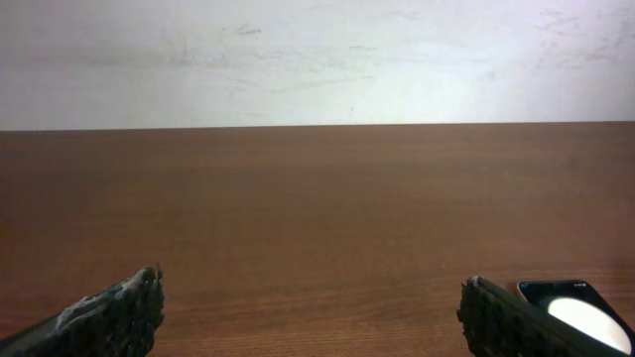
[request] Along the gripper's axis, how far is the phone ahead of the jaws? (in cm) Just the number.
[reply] 14.4
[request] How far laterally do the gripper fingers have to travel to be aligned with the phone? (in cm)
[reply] 22.9 right
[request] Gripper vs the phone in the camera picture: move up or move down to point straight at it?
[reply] down
